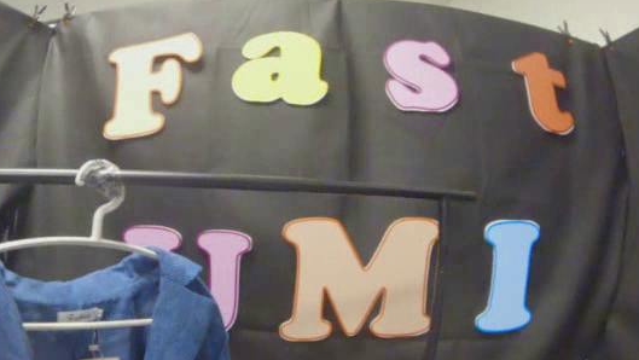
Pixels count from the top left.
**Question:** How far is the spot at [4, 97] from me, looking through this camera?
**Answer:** Approximately 83.0 cm.

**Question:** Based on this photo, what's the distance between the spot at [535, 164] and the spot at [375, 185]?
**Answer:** Approximately 65.9 cm.

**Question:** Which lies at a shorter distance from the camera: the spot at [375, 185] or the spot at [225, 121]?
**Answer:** The spot at [375, 185].

